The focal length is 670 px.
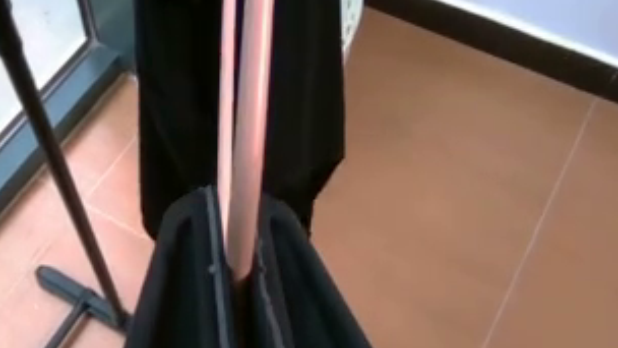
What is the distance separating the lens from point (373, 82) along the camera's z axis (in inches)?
72.74

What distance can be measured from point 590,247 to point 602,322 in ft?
0.589

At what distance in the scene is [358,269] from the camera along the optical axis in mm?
1501

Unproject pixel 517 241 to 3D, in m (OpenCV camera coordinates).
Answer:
(0.451, 0.153, 1.575)

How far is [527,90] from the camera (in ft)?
6.051

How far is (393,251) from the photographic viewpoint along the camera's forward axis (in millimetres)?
1538

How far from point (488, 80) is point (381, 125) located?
32.0cm

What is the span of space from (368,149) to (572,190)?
1.530 ft

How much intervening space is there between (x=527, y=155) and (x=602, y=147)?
173 millimetres

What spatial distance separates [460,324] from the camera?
1.443 meters

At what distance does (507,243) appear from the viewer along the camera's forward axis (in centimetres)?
157.0

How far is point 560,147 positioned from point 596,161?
0.085 m

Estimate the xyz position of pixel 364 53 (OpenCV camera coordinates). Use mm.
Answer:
(138, -321, 1890)

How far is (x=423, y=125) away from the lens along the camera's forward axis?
5.800ft

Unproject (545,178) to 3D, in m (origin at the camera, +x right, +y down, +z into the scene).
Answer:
(0.539, 0.015, 1.684)

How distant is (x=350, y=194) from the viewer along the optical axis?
1623 millimetres

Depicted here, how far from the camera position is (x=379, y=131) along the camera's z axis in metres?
1.746
